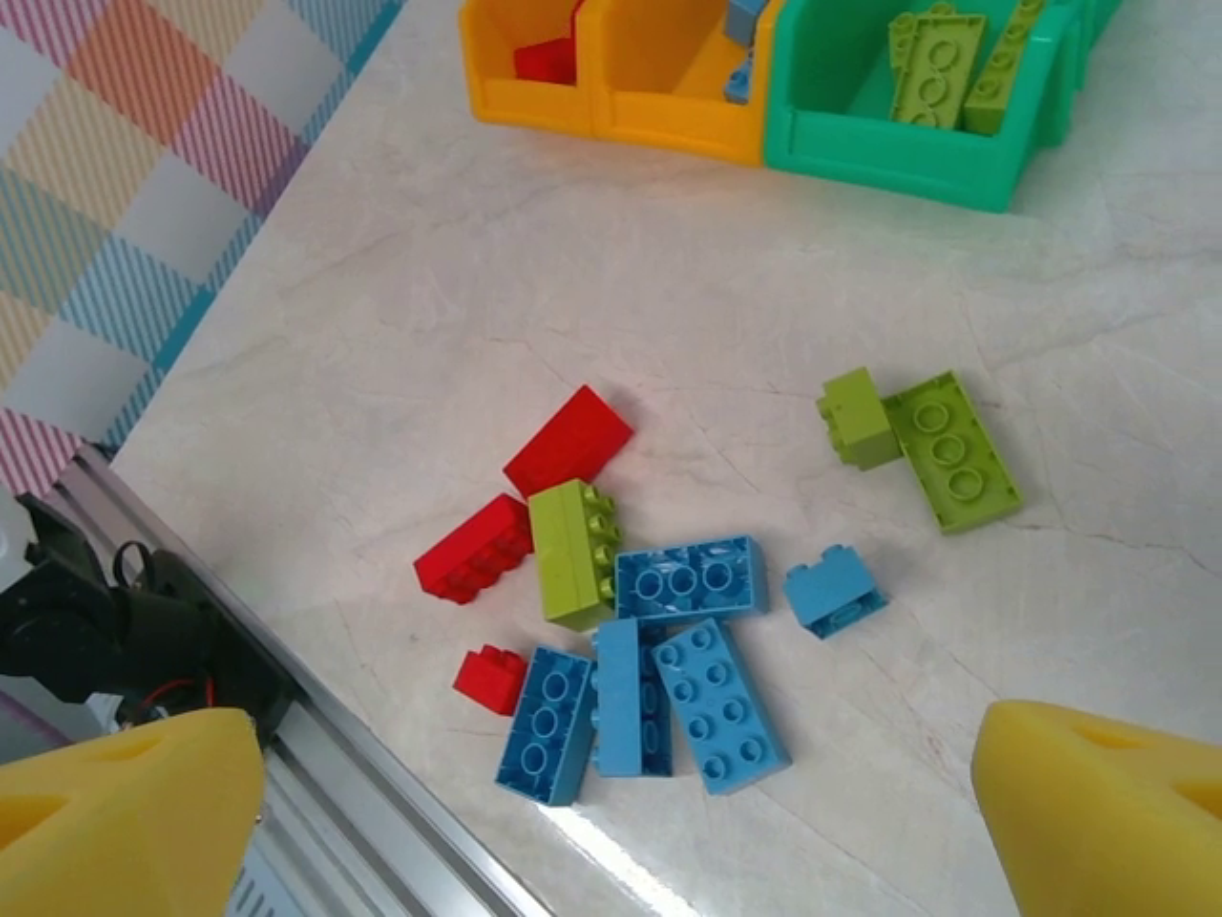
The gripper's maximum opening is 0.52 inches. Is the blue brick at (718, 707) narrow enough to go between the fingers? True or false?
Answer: False.
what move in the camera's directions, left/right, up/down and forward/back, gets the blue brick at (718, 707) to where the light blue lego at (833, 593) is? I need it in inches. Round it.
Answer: right by 2, up by 2, back by 1
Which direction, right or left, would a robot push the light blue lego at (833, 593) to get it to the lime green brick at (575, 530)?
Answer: left
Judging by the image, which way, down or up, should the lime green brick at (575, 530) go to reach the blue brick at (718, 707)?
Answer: down
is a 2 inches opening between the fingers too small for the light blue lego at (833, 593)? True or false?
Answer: False.
